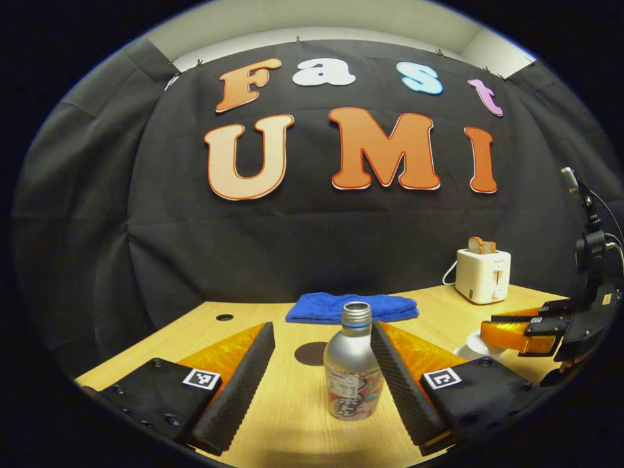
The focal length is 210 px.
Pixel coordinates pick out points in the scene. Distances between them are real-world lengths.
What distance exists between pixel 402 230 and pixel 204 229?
20.63 inches

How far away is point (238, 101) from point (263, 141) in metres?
0.216

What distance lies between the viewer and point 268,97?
48.0 cm

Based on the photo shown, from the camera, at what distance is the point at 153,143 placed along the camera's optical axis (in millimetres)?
478

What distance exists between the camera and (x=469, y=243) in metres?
0.477

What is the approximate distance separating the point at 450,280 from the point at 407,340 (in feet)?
1.918

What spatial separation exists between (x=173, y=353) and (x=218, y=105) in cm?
75.7

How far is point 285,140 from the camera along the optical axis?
478 millimetres

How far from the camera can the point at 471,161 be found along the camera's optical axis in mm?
494

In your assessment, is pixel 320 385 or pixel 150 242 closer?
pixel 320 385

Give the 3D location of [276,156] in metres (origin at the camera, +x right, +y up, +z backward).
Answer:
(-0.090, 0.221, -0.484)

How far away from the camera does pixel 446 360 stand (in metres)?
0.072

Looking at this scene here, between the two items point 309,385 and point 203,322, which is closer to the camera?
point 309,385

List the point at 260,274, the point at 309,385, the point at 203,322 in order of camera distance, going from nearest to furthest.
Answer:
the point at 309,385
the point at 203,322
the point at 260,274

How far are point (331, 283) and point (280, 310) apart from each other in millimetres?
157

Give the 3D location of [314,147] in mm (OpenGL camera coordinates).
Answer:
(5, 244, -475)

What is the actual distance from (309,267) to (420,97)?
69.0cm

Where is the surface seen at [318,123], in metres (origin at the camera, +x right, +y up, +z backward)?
(0.014, 0.327, -0.470)

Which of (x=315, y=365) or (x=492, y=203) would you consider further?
(x=492, y=203)

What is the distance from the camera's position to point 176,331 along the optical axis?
13.71 inches

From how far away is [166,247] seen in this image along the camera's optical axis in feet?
1.647

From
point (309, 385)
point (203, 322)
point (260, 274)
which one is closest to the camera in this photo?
point (309, 385)

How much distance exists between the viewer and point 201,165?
1.628 feet
